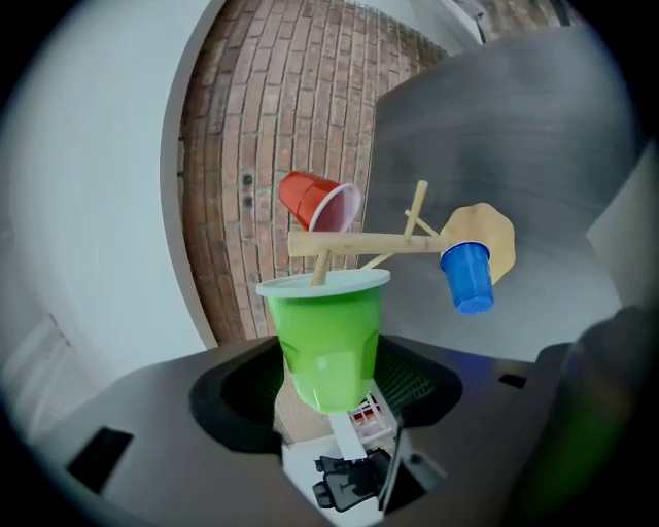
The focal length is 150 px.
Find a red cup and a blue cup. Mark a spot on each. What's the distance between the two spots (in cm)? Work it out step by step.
Red cup: at (316, 202), depth ≈ 13.0 cm
Blue cup: at (469, 276), depth ≈ 14.9 cm
Difference in the image plane ≈ 19.2 cm
Depth difference = 14.9 - 13.0 = 1.9 cm
Distance = √(difference in the image plane² + depth difference²) = √(19.2² + 1.9²) = 19.3 cm
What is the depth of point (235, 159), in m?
0.412
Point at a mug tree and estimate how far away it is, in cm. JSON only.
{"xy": [360, 243], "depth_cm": 14.2}
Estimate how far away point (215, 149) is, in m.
0.378
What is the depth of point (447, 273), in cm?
18.8
